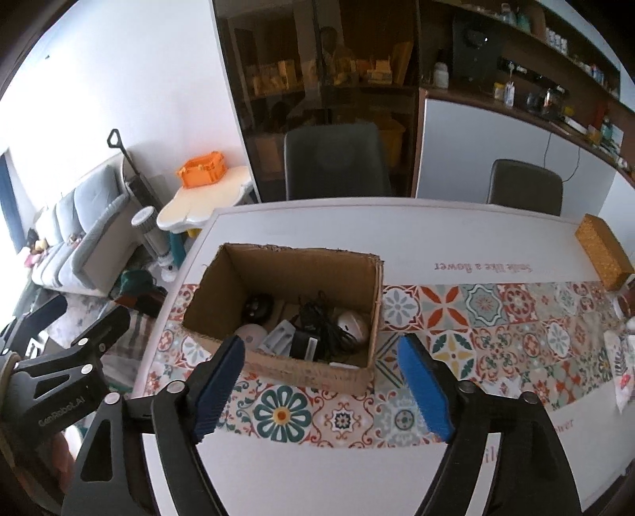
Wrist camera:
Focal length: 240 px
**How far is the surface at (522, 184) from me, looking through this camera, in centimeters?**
It's roughly 54.2 centimeters from the lens.

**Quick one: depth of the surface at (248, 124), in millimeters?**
About 997 millimeters from the camera.

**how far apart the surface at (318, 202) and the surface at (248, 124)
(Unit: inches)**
It comes to 28.6 inches.

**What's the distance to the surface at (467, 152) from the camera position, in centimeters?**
85.1 centimeters or so.

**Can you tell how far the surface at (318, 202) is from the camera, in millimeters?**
Maybe 650 millimeters.

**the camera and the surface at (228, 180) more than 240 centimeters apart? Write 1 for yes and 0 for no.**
0

